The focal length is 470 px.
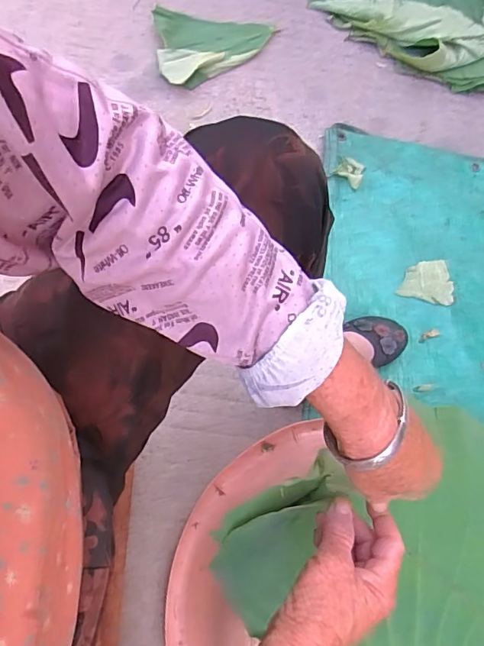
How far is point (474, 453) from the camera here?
531mm

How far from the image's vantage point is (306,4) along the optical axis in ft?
3.302

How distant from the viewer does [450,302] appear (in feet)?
2.569

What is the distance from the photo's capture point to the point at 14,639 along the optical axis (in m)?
0.204

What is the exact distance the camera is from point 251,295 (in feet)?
0.851

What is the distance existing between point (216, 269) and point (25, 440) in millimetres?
124

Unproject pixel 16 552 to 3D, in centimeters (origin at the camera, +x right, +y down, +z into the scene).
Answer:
(-9.9, 10.1, 20.8)

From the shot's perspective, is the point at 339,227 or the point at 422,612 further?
the point at 339,227

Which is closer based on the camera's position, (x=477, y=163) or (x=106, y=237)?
(x=106, y=237)

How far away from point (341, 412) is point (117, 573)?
18.48 inches

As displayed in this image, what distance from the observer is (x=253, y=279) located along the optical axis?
0.258 m

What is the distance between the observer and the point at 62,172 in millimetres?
204

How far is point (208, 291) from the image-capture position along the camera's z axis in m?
0.259

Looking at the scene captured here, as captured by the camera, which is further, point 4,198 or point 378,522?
point 378,522

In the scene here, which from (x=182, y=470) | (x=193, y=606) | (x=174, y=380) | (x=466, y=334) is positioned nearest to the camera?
(x=174, y=380)

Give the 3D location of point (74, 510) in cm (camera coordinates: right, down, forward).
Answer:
(-9.5, 10.6, 26.7)

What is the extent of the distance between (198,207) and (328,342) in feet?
0.336

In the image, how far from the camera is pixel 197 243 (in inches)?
9.73

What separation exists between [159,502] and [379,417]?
454 millimetres

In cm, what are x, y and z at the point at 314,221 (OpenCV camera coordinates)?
(5.3, -7.4, 34.5)

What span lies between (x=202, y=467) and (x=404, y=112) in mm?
768

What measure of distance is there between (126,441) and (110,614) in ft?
1.093

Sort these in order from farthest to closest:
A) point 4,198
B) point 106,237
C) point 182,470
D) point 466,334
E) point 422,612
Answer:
point 466,334 → point 182,470 → point 422,612 → point 106,237 → point 4,198
